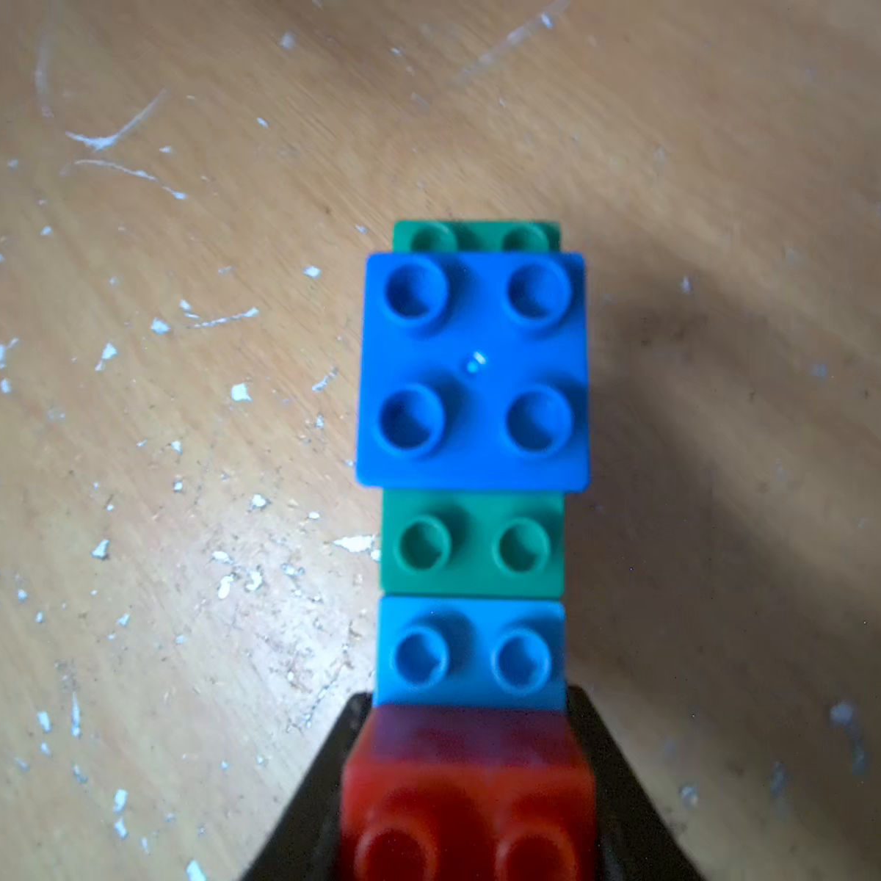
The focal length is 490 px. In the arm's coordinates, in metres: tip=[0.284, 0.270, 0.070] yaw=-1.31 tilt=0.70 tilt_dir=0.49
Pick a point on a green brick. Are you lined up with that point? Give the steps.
Green brick: at (463, 542)
Going straight down, the gripper lands at: (452, 718)
Gap right in the image ~ 0.006 m
Gap up in the image ~ 0.030 m
Image right, in the arm's axes = (cos(yaw), sin(yaw)) = (cos(-1.31), sin(-1.31)) = (0.258, -0.966)
Image up, in the arm's axes = (-sin(yaw), cos(yaw)) = (0.966, 0.258)
Move = gap right * image right + gap up * image up = 0.006 * (0.258, -0.966) + 0.030 * (0.966, 0.258) = (0.031, 0.002) m
New position = tip + move = (0.284, 0.270) + (0.031, 0.002) = (0.315, 0.272) m
Length of the move = sqrt(0.031**2 + 0.002**2) = 0.031 m
Lined up (within 0.02 m)? 0.031 >= 0.02, so no
